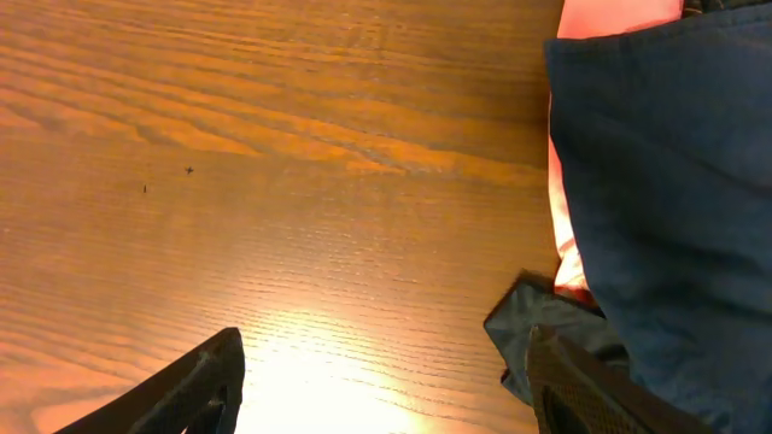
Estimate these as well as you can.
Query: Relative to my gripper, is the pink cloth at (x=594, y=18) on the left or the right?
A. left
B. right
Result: B. right
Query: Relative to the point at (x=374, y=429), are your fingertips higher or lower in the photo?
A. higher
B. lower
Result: A. higher
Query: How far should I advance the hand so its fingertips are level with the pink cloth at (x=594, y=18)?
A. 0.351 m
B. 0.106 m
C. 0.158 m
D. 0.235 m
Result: D. 0.235 m
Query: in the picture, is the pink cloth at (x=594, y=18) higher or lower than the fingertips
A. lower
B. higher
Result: B. higher
